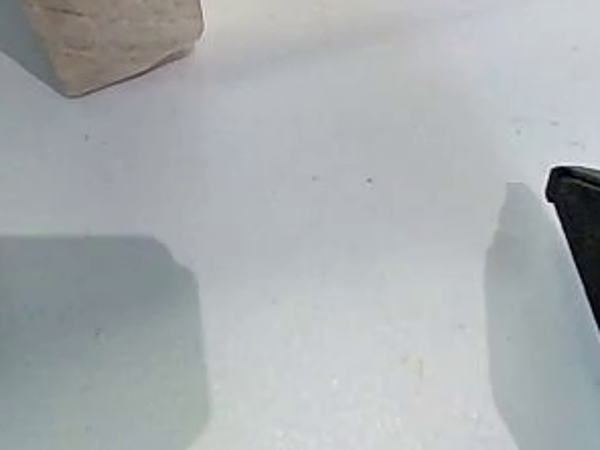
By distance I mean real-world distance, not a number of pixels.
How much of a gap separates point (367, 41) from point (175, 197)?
5.5cm

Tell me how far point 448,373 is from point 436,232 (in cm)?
2.4

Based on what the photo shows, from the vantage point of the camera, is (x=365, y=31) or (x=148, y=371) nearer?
(x=148, y=371)

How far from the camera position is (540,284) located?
110mm

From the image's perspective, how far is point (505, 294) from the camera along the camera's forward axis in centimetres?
10.9

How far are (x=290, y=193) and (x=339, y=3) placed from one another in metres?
0.050

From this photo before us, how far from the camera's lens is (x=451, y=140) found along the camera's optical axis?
0.121m

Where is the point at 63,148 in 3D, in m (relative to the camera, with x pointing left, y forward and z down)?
(0.042, 0.106, -0.014)

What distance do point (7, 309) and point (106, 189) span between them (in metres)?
0.025

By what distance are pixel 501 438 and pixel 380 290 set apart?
0.027 meters

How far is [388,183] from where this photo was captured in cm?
11.5

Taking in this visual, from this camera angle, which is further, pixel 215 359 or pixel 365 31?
pixel 365 31

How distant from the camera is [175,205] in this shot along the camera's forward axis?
10.5cm

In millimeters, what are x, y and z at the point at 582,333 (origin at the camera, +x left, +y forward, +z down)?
(-45, 108, 17)

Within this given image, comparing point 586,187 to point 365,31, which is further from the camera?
point 365,31

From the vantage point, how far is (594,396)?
10.3 cm

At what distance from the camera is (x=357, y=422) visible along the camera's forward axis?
0.096 meters

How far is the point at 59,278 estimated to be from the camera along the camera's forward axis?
0.317 feet

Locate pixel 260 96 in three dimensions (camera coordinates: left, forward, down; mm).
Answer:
(8, 118, -25)

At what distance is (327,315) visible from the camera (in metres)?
0.102
